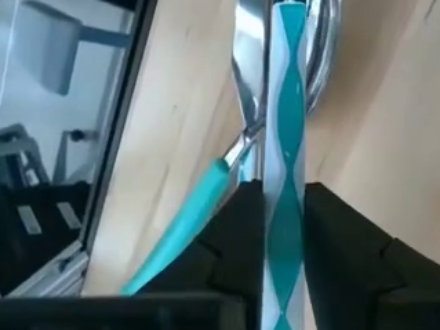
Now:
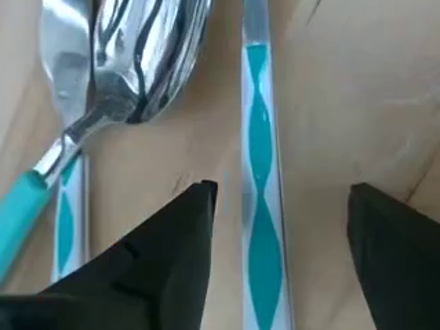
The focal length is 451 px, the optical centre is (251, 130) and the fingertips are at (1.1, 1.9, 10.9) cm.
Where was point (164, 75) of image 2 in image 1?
[310, 78]
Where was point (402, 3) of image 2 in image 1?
out of view
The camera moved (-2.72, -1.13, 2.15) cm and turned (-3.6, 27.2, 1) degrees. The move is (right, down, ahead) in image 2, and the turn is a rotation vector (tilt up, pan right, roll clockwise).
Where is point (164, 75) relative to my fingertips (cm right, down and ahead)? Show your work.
Same point in image 1: (310, 78)
Lens distortion: small
With the camera's turn undone = (310, 78) rotated by (3.6, -27.2, -1) degrees = (87, 46)
Parallax in x = 87 - 164 = -77 px
Pixels from centre = 87 - 251 = -164 px
Depth = (focal length * move right - pixels from centre * move ahead) / parallax = (451 * (-2.72) - (-164) * 2.15) / (-77) = (-1226.72 - (-352.6)) / (-77) = -874.12 / (-77) = 11.4 cm
Right of the camera = (x - centre x) * depth / focal length = (164 - 251) * 11.4 / 451 = -2.2 cm
Down from the camera = (y - centre y) * depth / focal length = (75 - 130) * 11.4 / 451 = -1.4 cm
From the fingertips = (right, down, depth) - fingertips = (-2.2, -1.4, 11.4) - (1.1, 1.9, 10.9) = (-3.3, -3.3, 0.5) cm
Between the fingers? no
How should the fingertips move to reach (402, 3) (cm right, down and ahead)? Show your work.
Same point in image 1: out of view, so can't triangulate
Depth: about 9.7 cm
Right of the camera = (x - centre x) * depth / focal length = (402 - 251) * 9.7 / 451 = 3.2 cm
Down from the camera = (y - centre y) * depth / focal length = (3 - 130) * 9.7 / 451 = -2.7 cm
From the fingertips = (right, down, depth) - fingertips = (3.2, -2.7, 9.7) - (1.1, 1.9, 10.9) = (2.1, -4.6, -1.2) cm
Between the fingers? no
